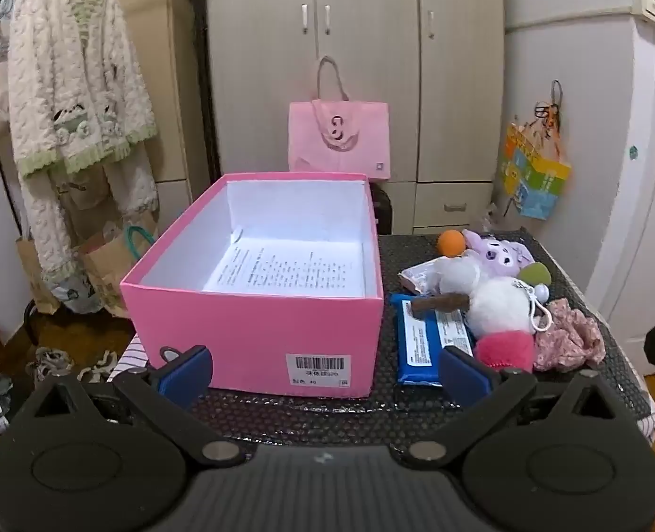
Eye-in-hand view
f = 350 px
depth from camera for pixel (x=433, y=334)
[a] 537 mm
[b] 335 mm
[b]
Let me check the distance from pixel (x=370, y=161) to pixel (x=286, y=344).
[a] 592 mm
[b] 897 mm
[b]
How far is pixel (x=220, y=108) to pixel (x=200, y=246)?
[a] 518 mm
[b] 846 mm
[b]
how far away is pixel (x=370, y=161) from the camera in this shot
[a] 1050 mm
[b] 1696 mm
[a]
What's the z-distance of pixel (x=119, y=347) from the camera?
[a] 2436 mm
[b] 611 mm
[c] 4863 mm
[d] 1220 mm
[d]
